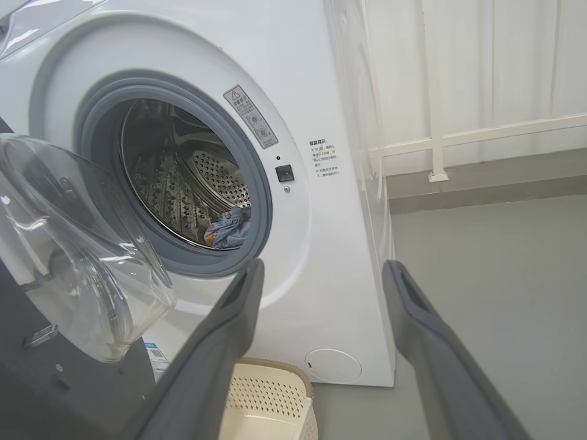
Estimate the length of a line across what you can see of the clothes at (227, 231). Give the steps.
True size ~ 6.9 cm
Edges: (227, 212), (227, 247)
Apparent size = 247 - 212 = 35 px
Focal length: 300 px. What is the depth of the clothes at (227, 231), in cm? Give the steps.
Depth = focal length * true size / apparent size = 300 * 6.9 / 35 = 59.1 cm
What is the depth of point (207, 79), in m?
0.365
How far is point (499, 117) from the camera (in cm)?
111.0
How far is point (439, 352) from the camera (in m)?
0.069
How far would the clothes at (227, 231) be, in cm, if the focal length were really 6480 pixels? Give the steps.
Depth = focal length * true size / apparent size = 6480 * 6.9 / 35 = 1277.5 cm
